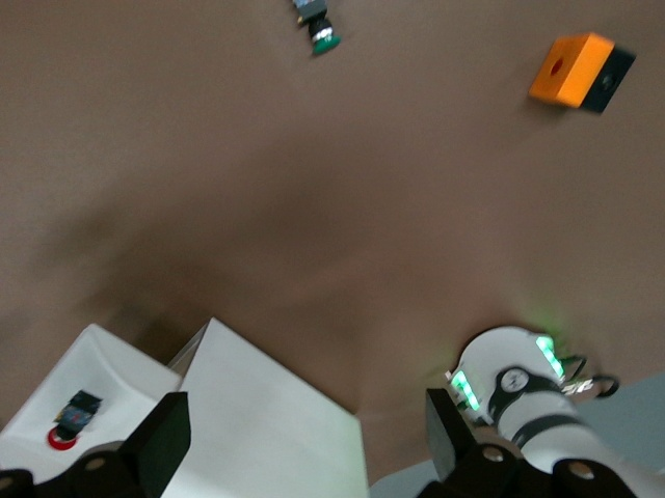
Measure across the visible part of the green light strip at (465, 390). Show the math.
True size ~ 7.4 cm
Edge pixels: (455, 375), (478, 409)
Apparent size = sqrt((478 - 455)**2 + (409 - 375)**2) = 41 px
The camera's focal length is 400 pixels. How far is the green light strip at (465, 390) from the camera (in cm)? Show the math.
Distance = focal length * true size / apparent size = 400 * 7.4 / 41 = 72.2 cm
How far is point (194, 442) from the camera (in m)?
0.461
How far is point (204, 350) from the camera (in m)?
0.591
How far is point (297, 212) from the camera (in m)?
0.608
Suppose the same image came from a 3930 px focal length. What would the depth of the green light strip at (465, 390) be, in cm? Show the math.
Distance = focal length * true size / apparent size = 3930 * 7.4 / 41 = 709.3 cm
